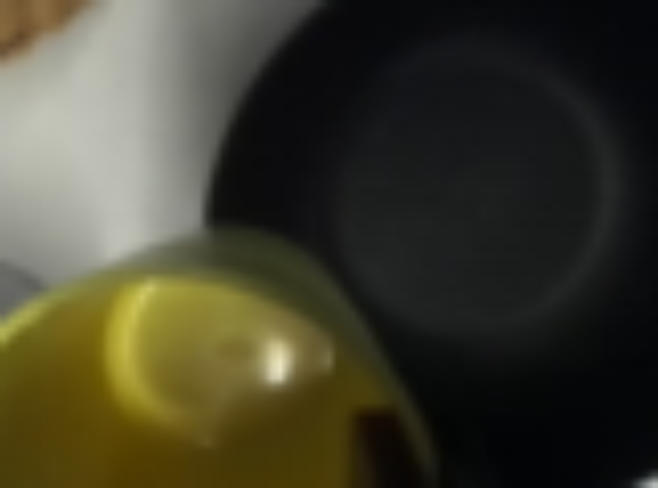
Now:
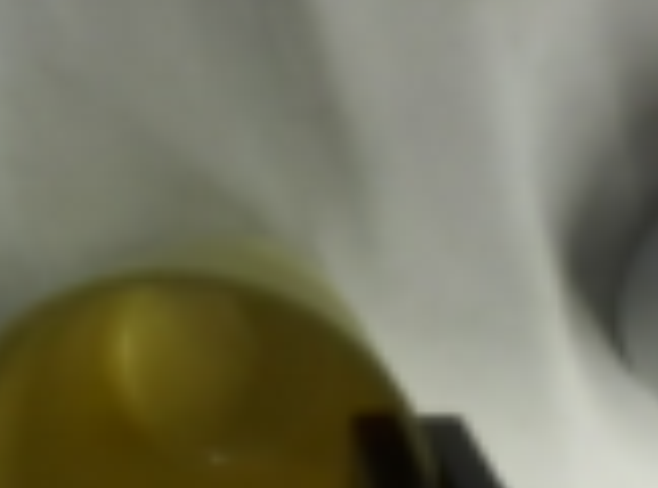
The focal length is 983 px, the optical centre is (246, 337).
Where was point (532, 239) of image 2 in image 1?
out of view
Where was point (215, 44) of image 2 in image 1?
out of view
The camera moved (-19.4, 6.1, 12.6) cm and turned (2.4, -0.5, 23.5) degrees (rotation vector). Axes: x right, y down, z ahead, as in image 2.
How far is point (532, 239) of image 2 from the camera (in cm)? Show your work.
Match in image 1: out of view, so can't triangulate
Depth: about 22.4 cm
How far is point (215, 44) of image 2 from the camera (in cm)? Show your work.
Match in image 1: out of view, so can't triangulate
Depth: about 20.6 cm
